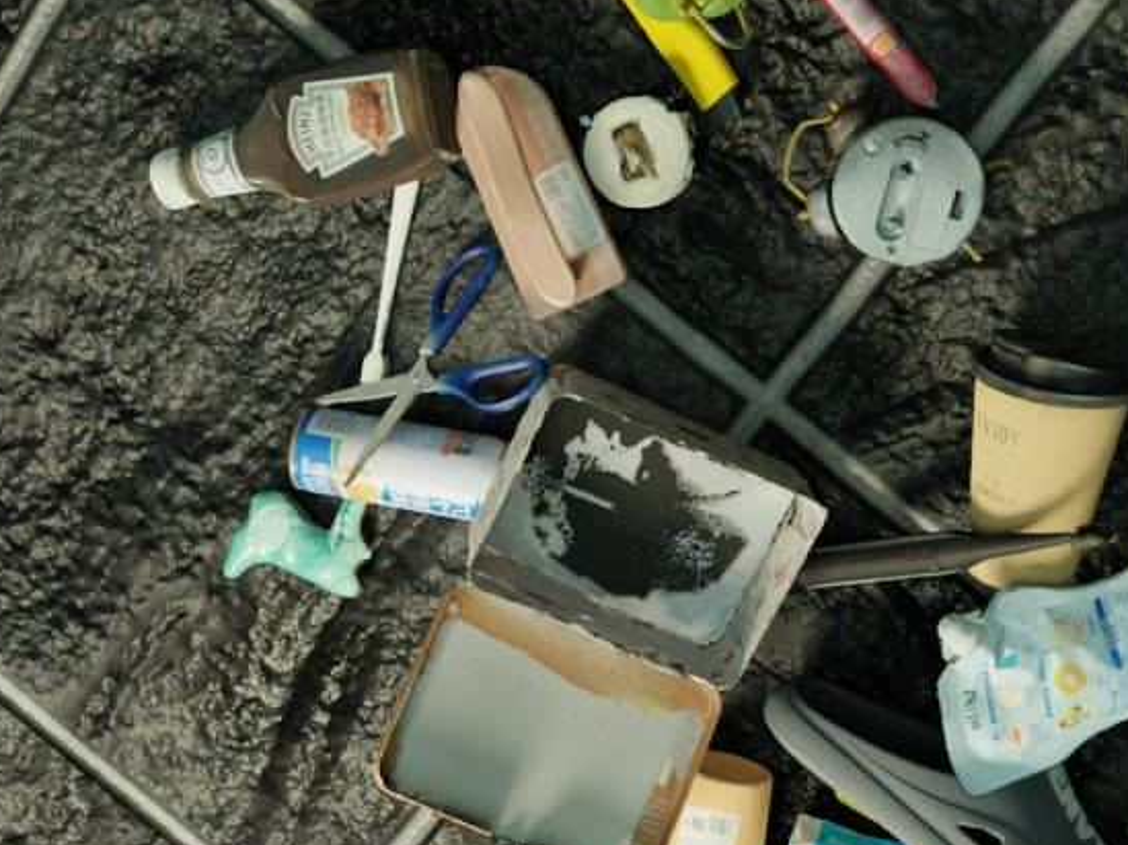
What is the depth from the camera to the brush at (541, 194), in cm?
108.7
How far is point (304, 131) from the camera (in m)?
1.103
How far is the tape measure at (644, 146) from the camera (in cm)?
108.5
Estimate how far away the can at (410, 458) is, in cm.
116.0
